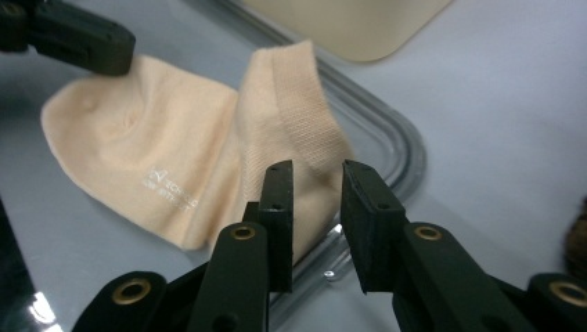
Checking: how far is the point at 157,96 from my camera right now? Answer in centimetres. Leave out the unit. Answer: 15.2
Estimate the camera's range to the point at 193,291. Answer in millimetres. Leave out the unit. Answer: 61
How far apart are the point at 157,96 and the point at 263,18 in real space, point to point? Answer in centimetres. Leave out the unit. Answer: 8.9
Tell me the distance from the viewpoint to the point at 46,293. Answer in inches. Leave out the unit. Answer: 5.0
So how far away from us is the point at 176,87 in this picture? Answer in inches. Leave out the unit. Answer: 6.1
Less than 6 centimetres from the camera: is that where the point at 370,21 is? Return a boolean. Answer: false
